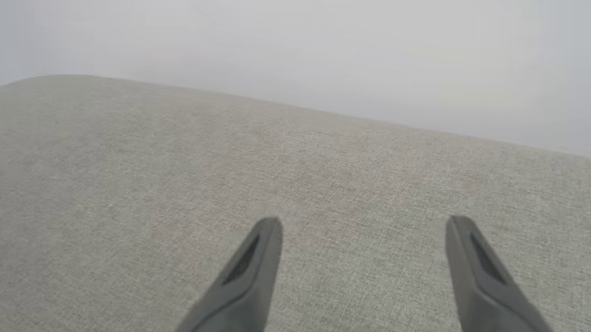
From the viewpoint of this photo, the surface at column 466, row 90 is 45 cm away.
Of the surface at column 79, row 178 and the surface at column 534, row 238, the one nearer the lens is the surface at column 534, row 238.
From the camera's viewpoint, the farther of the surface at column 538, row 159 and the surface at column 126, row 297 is the surface at column 538, row 159.
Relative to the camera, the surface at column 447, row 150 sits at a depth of 31 cm.
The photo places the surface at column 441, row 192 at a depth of 27 cm.
